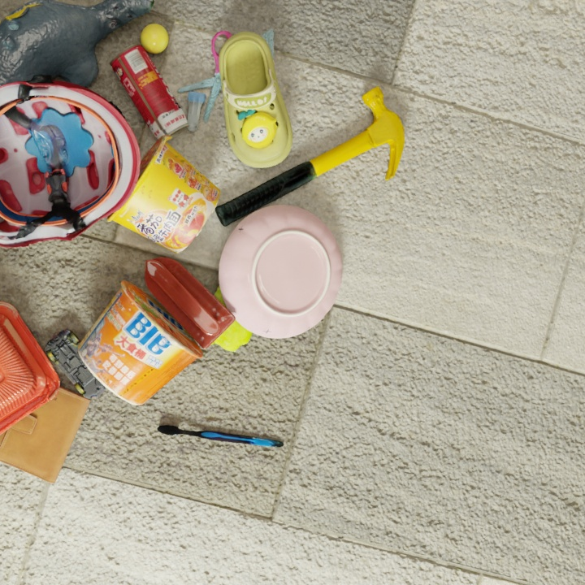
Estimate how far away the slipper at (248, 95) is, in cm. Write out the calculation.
Opposite edges: (234, 34), (268, 167)
Physical size parallel to the image plane ≈ 19.1 cm
Size in the image = √((268 - 234)² + (167 - 34)²) = 137 px
Focal length ≈ 750 px
Distance from the camera = focal length × physical size / size in the image = 750 × 19.1 / 137 = 104.6 cm
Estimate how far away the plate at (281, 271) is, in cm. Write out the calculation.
Opposite edges: (280, 204), (280, 338)
Physical size parallel to the image plane ≈ 18.9 cm
Size in the image = 338 - 204 = 134 px
Distance from the camera = focal length × physical size / size in the image = 750 × 18.9 / 134 = 105.8 cm
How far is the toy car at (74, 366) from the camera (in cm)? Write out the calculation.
Opposite edges: (53, 336), (97, 395)
Physical size parallel to the image plane ≈ 10.5 cm
Size in the image = √((97 - 53)² + (395 - 336)²) = 74 px
Distance from the camera = focal length × physical size / size in the image = 750 × 10.5 / 74 = 106.4 cm
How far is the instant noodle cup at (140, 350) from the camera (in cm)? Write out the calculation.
Opposite edges: (122, 281), (198, 359)
Physical size parallel to the image plane ≈ 14.9 cm
Size in the image = √((198 - 122)² + (359 - 281)²) = 109 px
Distance from the camera = focal length × physical size / size in the image = 750 × 14.9 / 109 = 102.5 cm
